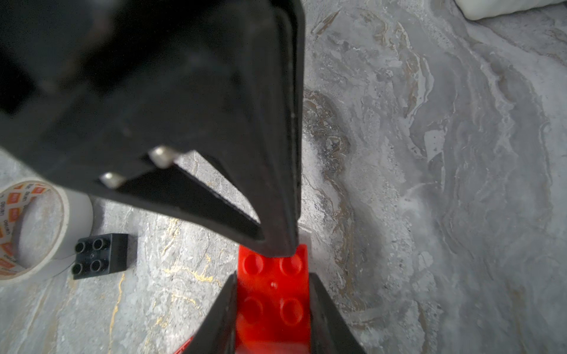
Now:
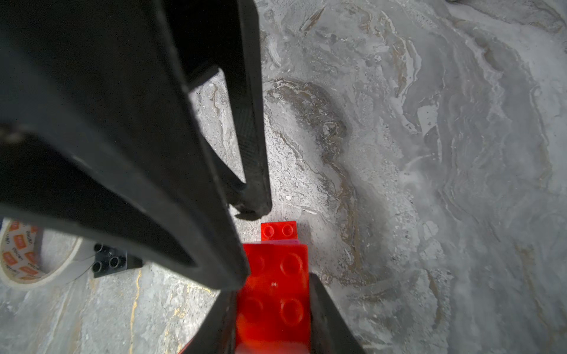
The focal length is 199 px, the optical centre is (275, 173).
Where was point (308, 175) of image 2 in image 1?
[306, 191]
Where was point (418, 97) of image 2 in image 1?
[426, 120]
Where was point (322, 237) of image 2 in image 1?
[315, 257]
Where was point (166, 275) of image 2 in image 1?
[151, 281]
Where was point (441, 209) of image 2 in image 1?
[438, 241]
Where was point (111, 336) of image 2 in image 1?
[88, 340]
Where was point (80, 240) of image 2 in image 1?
[62, 235]
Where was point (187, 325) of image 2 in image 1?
[168, 336]
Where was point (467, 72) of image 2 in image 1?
[479, 99]
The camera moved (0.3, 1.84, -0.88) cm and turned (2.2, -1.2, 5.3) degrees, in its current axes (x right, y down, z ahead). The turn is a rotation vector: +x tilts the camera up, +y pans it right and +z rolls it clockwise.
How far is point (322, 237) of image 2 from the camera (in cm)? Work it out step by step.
Match in image 1: (315, 257)
Lens distortion: small
Corrected for the turn = (315, 257) rotated by (-2.2, 1.2, -5.3) degrees = (328, 262)
Disparity in y = 262 − 237 = 25 px
Pixels from centre = 262 − 173 = 89 px
Depth = (focal length × move down − pixels from centre × move ahead) / disparity = (199 × 1.84 − 89 × (-0.88)) / 25 = (366.16 − (-78.32)) / 25 = 444.48 / 25 = 17.8 cm
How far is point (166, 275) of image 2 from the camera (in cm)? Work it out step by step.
Match in image 1: (151, 281)
Lens distortion: small, but non-square pixels can throw off triangulation
Depth ≈ 18.6 cm
